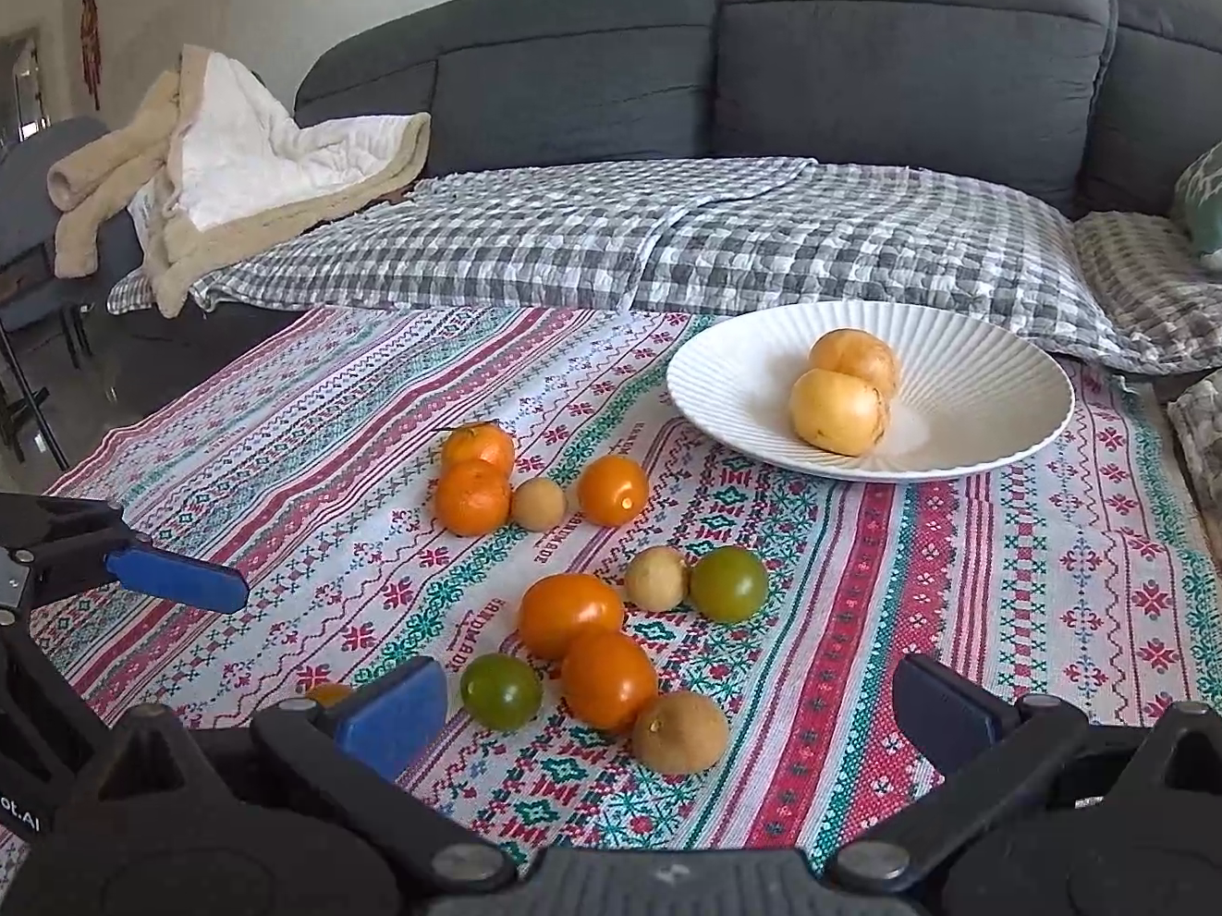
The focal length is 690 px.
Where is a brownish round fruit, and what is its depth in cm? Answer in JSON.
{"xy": [682, 735], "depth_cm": 19.9}
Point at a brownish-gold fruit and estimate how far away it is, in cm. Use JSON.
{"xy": [837, 413], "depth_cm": 31.1}
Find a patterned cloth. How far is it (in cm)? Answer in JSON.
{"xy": [1062, 572], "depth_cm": 25.1}
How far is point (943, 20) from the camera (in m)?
0.71
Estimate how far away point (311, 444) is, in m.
0.42
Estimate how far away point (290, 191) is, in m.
1.08
